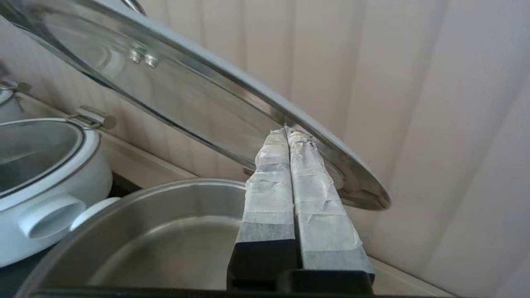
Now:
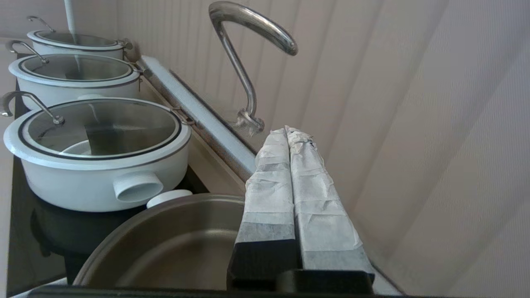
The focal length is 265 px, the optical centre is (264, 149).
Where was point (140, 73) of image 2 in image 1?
[13, 91]
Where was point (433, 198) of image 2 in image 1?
[351, 116]
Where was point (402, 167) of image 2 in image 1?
[316, 96]
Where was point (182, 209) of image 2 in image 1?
[112, 218]
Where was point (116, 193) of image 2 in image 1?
[26, 233]
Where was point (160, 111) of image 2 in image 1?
[54, 124]
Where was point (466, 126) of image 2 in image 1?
[357, 36]
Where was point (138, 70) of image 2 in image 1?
[9, 87]
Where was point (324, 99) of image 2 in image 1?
[224, 53]
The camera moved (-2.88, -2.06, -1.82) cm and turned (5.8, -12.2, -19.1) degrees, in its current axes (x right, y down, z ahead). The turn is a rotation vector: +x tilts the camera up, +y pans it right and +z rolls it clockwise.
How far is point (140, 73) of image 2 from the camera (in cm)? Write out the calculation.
Match in image 1: (13, 91)
Lens distortion: small
With the camera's turn undone = (13, 91) rotated by (-5.8, 12.2, 19.1) degrees = (129, 67)
Disparity in x = 129 - 140 = -11 px
Pixels from centre = 129 - 264 = -135 px
Depth = (focal length · move right - pixels from centre · move ahead) / disparity = (265 · (-2.88) - (-135) · (-1.82)) / (-11) = (-763.2 - 245.7) / (-11) = -1008.9 / (-11) = 91.7 cm
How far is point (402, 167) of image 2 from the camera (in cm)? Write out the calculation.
Match in image 1: (316, 96)
Lens distortion: small
With the camera's turn undone = (316, 96) rotated by (-5.8, 12.2, 19.1) degrees = (387, 151)
Disparity in y = 151 - 167 = -16 px
Pixels from centre = 151 - 149 = 2 px
Depth = (focal length · move down - pixels from centre · move ahead) / disparity = (265 · (-2.06) - 2 · (-1.82)) / (-16) = (-545.9 - (-3.64)) / (-16) = -542.26 / (-16) = 33.9 cm
